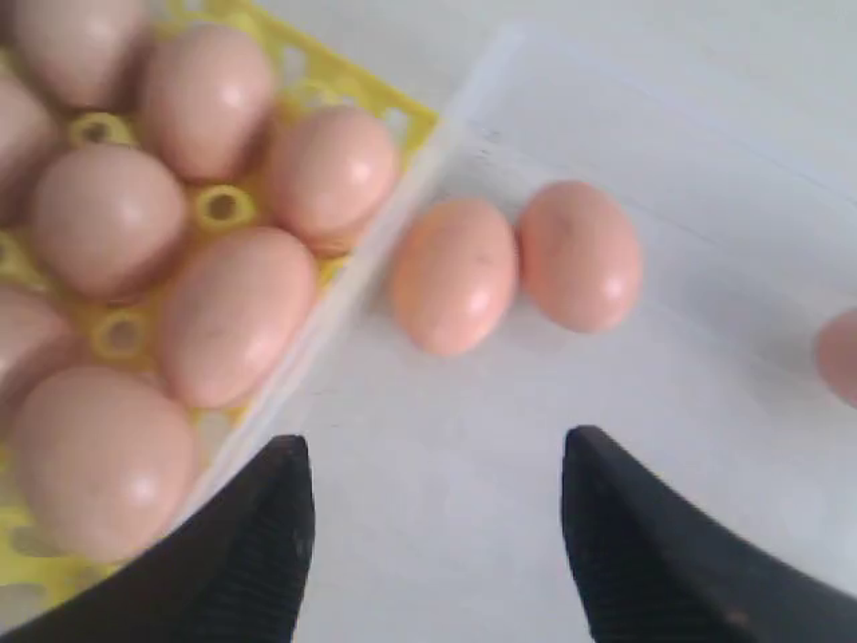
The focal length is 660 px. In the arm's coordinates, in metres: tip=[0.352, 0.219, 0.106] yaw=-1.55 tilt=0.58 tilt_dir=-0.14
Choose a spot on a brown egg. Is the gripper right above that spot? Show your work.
Brown egg: pixel (105, 452)
Spot straight below the gripper: (386, 458)
Gap right in the picture ≈ -0.074 m
Gap up in the picture ≈ 0.004 m
Picture right, in the arm's axes = (cos(yaw), sin(yaw)) = (cos(-1.55), sin(-1.55)) = (0.021, -1.000)
Picture up, in the arm's axes = (-sin(yaw), cos(yaw)) = (1.000, 0.021)
Move = gap right * picture right + gap up * picture up = -0.074 * (0.021, -1.000) + 0.004 * (1.000, 0.021) = (0.002, 0.074) m
New position = tip + move = (0.352, 0.219) + (0.002, 0.074) = (0.354, 0.293) m
Length of the move = sqrt(0.002^2 + 0.074^2) = 0.074 m
Lined up (within 0.02 m)? 0.074 >= 0.02, so no
